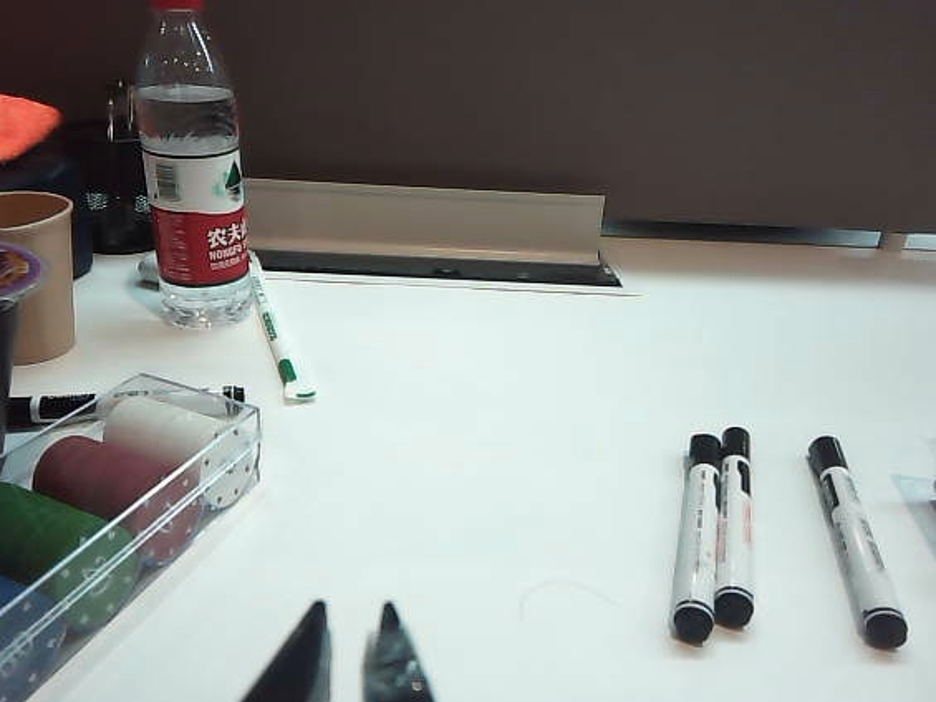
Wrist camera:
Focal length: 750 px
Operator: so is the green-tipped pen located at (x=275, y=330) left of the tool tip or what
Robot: yes
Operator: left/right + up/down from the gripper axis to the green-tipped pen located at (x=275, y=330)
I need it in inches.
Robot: left by 3.9 inches, down by 6.8 inches
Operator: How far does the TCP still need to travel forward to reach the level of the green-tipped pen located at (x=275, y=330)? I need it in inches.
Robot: approximately 15.5 inches
